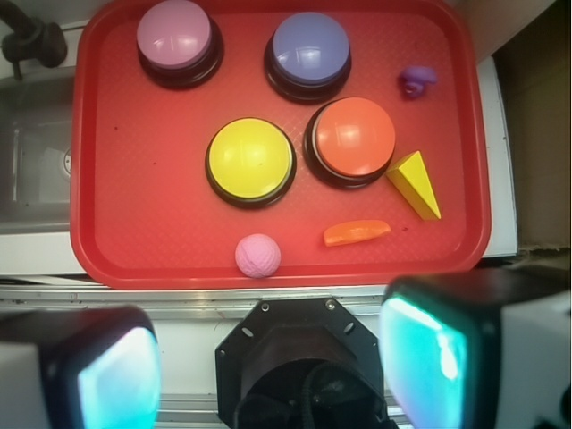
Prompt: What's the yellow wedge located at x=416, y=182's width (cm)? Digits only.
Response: 2.9

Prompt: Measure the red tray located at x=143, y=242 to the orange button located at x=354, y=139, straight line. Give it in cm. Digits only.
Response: 22.0

